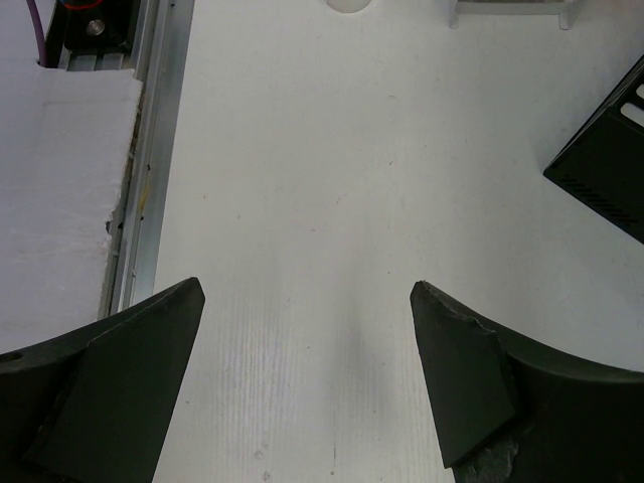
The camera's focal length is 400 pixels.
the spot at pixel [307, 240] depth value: 0.33 m
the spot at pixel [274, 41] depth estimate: 0.39 m
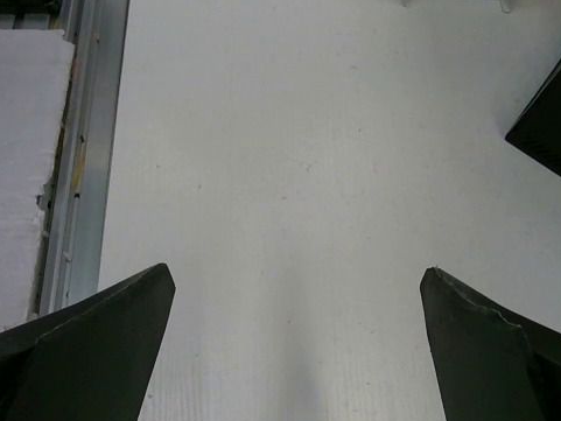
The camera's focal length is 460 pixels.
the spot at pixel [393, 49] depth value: 0.42 m
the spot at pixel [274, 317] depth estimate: 0.32 m
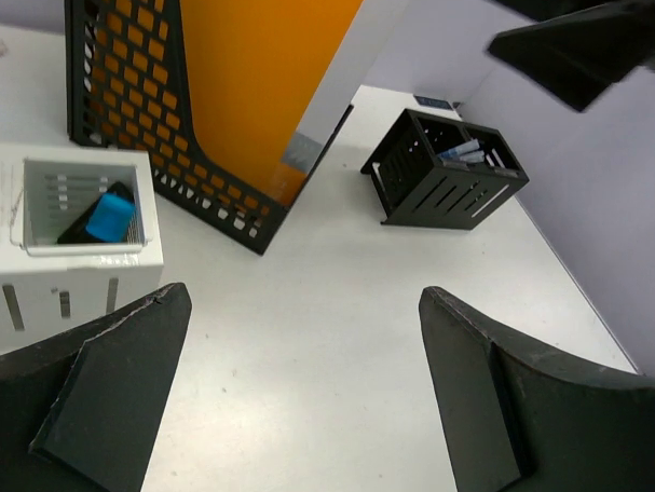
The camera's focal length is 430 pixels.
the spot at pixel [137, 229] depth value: 0.32 m
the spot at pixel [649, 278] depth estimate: 0.73 m
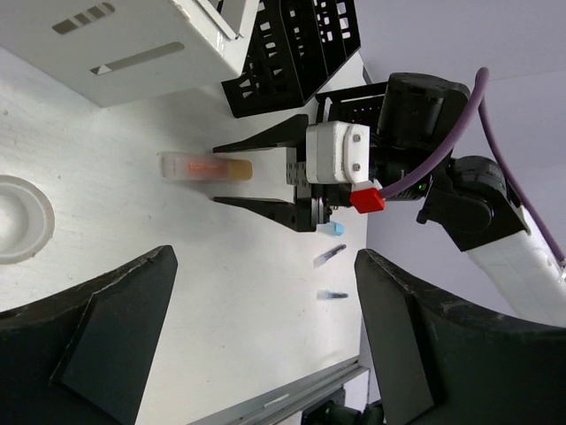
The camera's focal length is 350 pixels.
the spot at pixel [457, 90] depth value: 0.27 m
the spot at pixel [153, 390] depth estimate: 0.30 m
